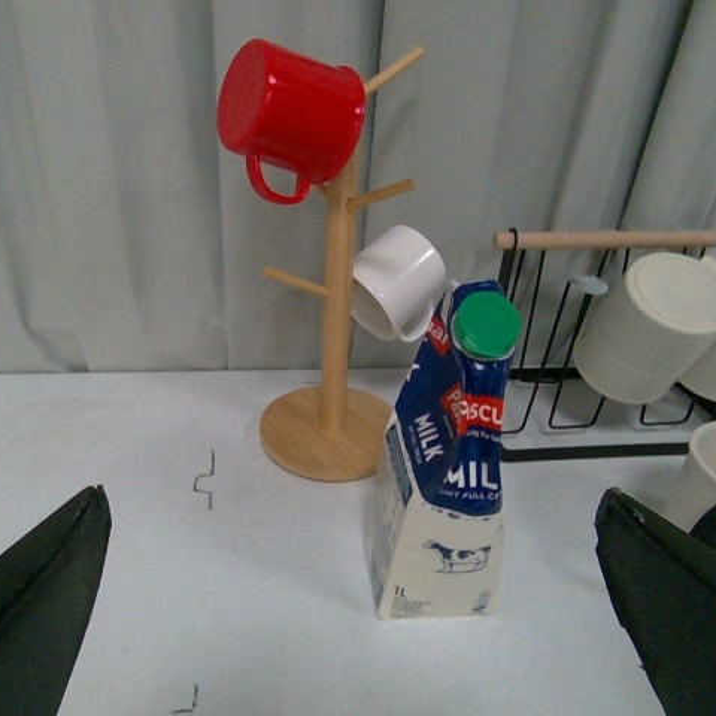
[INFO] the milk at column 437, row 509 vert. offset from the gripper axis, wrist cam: 5.6in down
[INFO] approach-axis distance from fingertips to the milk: 5.7in
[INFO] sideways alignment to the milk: 2.6in to the right
